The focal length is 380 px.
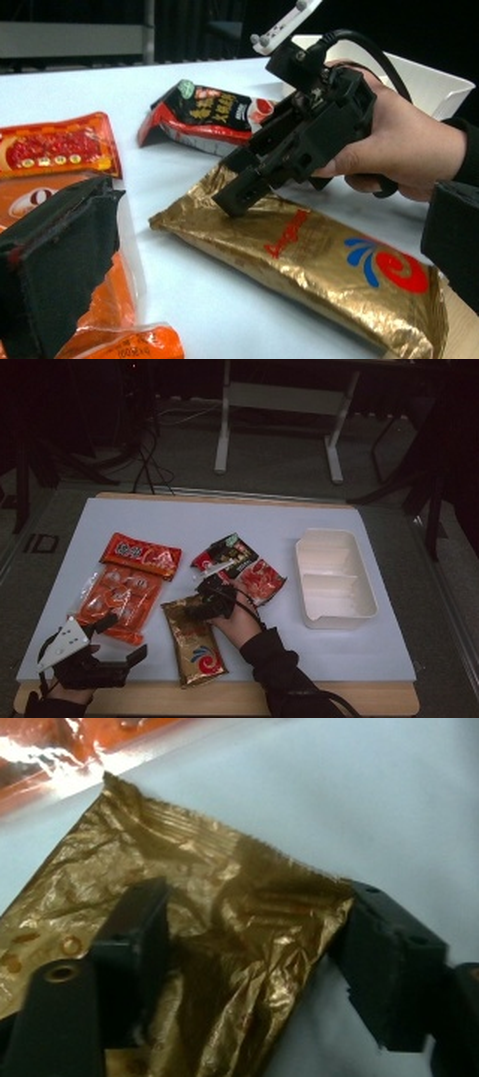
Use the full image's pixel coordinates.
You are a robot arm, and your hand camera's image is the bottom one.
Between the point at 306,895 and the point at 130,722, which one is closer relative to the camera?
the point at 306,895

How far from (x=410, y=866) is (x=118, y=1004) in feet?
0.31

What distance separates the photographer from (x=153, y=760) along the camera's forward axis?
146mm

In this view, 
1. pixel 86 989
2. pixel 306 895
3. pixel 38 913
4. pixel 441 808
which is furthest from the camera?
pixel 441 808

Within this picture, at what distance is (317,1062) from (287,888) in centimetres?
4.8

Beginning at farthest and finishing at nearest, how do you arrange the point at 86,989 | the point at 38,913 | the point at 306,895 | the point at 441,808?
the point at 441,808
the point at 38,913
the point at 306,895
the point at 86,989

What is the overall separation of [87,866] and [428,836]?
105mm

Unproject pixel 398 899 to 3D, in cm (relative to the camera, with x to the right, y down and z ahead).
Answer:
(4.7, 0.0, 11.6)

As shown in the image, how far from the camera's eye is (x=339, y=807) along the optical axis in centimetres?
12.9

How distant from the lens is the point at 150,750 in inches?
5.72

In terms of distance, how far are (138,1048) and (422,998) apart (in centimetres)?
5.4

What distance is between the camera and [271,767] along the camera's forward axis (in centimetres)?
13.8

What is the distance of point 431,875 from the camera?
117 millimetres

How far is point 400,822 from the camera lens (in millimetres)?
124

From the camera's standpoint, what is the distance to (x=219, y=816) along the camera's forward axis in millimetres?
133

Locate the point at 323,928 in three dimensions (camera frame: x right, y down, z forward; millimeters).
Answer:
(17, 6, 78)

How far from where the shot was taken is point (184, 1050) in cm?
8.0

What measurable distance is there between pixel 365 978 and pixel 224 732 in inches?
4.30

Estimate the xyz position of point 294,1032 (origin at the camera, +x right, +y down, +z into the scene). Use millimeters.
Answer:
(15, 38, 106)

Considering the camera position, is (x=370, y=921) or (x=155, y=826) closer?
(x=370, y=921)

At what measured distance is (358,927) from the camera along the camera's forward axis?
0.08 meters

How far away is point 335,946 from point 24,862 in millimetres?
116

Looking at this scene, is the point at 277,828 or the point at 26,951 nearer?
the point at 26,951
